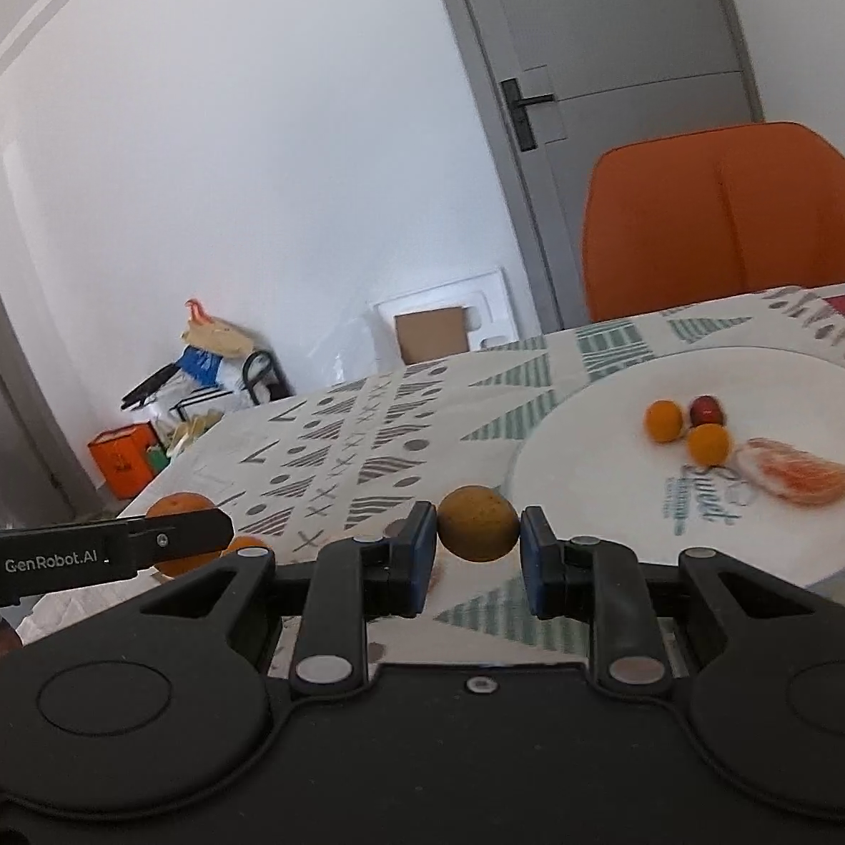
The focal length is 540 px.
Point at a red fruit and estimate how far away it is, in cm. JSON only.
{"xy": [703, 411], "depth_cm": 28.6}
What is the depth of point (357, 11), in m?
1.359
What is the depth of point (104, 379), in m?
2.092
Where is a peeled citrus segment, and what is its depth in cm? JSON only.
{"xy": [798, 476], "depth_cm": 21.9}
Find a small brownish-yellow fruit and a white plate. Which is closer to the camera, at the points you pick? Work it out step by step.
Small brownish-yellow fruit: at (476, 517), depth ≈ 12.8 cm
White plate: at (587, 466), depth ≈ 29.1 cm
Compare the depths: 12.8 < 29.1
Answer: small brownish-yellow fruit
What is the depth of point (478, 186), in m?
1.585
